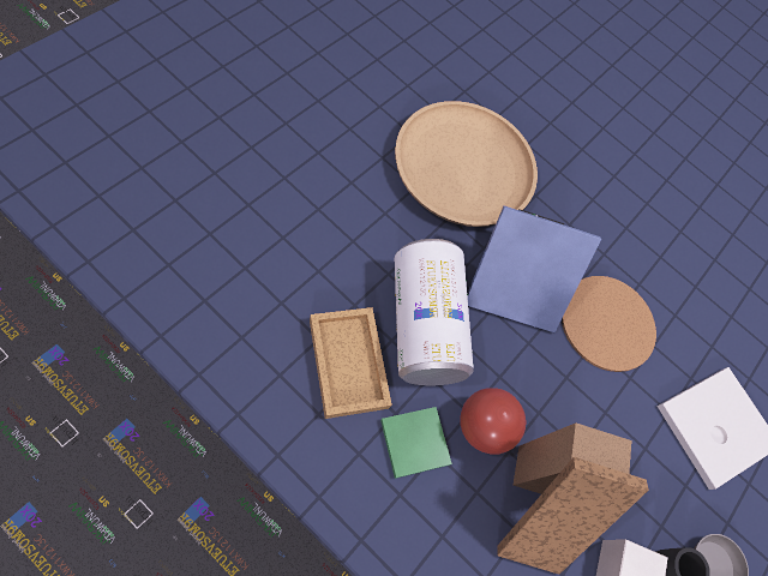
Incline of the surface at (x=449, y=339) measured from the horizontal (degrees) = 7 degrees
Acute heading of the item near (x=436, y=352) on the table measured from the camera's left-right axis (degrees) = 89 degrees
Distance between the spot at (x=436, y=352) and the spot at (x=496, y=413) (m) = 0.071 meters
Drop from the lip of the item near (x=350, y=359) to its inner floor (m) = 0.009 meters
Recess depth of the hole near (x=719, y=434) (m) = 0.004 meters
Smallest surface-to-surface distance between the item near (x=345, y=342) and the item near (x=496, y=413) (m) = 0.061 meters
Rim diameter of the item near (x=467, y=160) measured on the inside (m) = 0.150 meters
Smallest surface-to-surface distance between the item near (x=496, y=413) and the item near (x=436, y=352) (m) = 0.014 meters
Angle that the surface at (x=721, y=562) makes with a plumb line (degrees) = 90 degrees
